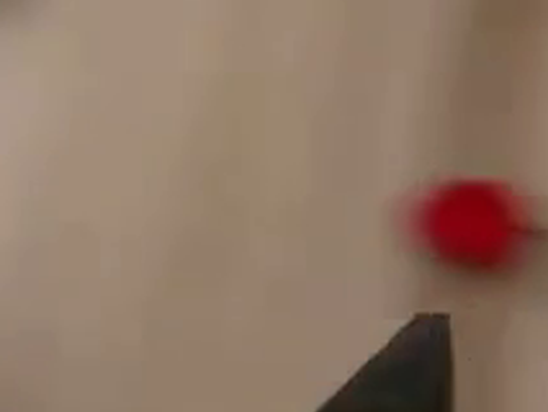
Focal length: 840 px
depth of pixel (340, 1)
30.6 cm.
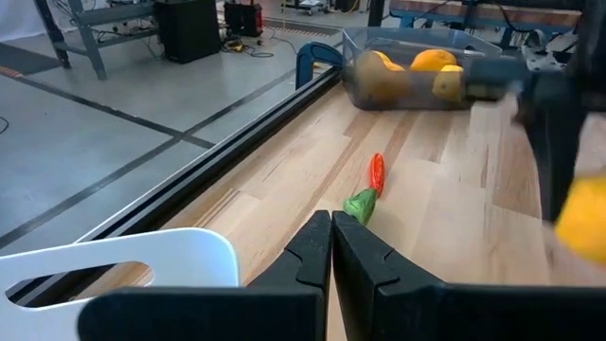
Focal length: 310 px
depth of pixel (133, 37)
330.7 cm.
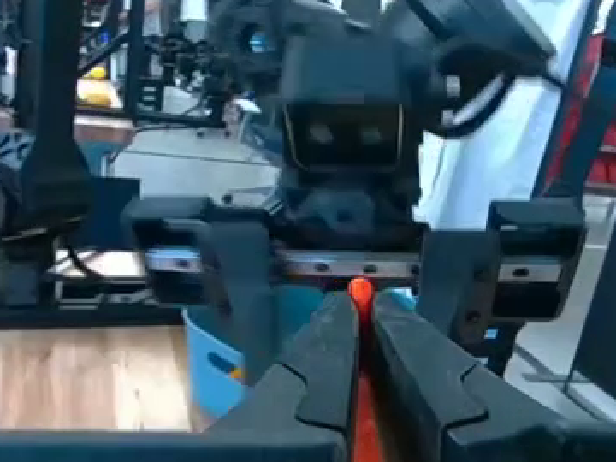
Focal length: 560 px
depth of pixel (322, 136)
21.4 cm.
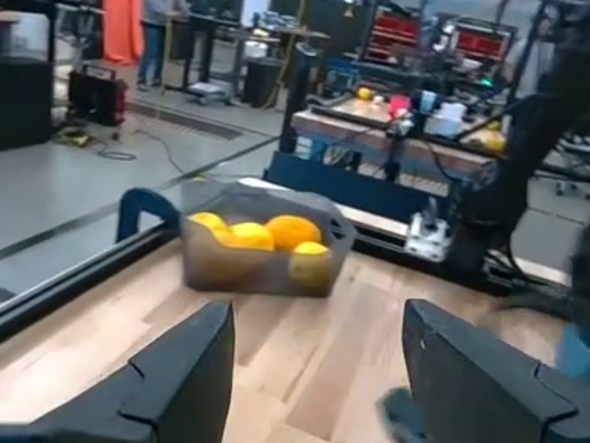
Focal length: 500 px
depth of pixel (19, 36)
357.4 cm.
